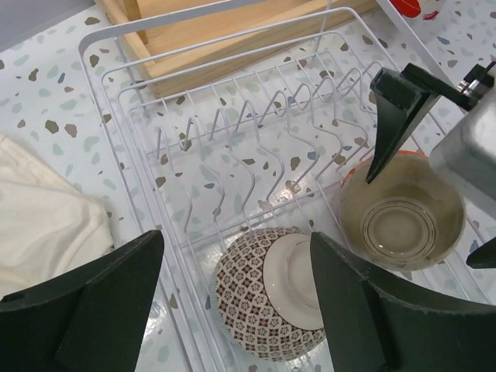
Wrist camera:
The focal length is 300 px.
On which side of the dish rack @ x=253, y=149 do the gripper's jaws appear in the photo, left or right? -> Left.
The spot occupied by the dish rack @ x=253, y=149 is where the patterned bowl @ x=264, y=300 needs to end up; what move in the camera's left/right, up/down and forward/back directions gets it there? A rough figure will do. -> Left by 0 in, up by 5 in, forward by 6 in.
